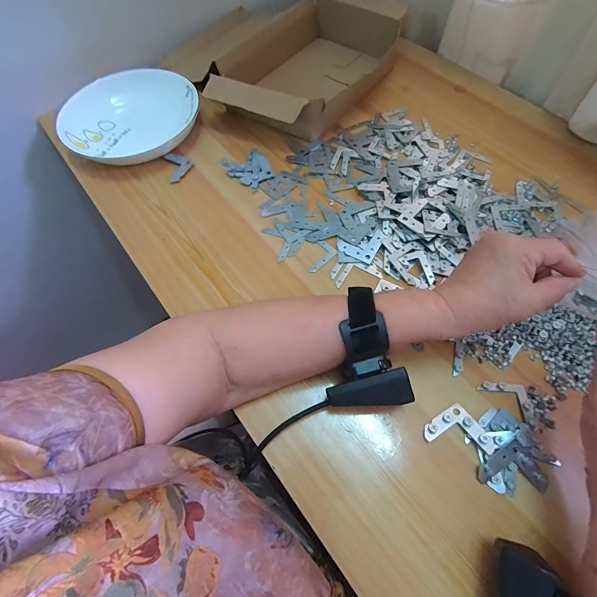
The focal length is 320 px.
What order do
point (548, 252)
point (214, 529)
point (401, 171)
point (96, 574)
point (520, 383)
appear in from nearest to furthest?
point (96, 574)
point (214, 529)
point (548, 252)
point (520, 383)
point (401, 171)

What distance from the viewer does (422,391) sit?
1.002 feet

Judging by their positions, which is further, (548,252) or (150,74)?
(150,74)

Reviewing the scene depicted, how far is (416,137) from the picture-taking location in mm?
468

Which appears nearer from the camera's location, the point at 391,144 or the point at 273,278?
the point at 273,278

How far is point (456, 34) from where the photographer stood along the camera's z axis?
52.3 centimetres

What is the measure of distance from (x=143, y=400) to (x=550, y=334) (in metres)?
0.369

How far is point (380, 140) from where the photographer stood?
18.48 inches

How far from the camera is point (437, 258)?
36.6 centimetres

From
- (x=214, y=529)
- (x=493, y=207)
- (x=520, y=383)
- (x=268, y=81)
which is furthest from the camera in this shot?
(x=268, y=81)

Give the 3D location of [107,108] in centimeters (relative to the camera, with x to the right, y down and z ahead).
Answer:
(-31.0, -30.8, 52.1)

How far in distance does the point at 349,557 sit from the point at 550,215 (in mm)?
426

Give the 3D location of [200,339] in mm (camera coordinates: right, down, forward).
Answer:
(-77, 32, 252)

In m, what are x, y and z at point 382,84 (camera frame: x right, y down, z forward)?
(0.140, -0.359, 0.539)

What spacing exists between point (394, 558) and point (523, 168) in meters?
0.484

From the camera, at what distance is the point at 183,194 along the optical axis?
438 millimetres

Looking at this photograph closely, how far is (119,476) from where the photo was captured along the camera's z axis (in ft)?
0.551

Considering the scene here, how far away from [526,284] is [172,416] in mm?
265

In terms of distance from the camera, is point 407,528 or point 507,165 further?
point 507,165

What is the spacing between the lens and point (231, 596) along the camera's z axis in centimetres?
15.8

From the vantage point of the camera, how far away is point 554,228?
381 millimetres

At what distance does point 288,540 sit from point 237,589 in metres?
0.042

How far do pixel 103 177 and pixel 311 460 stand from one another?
48.9cm
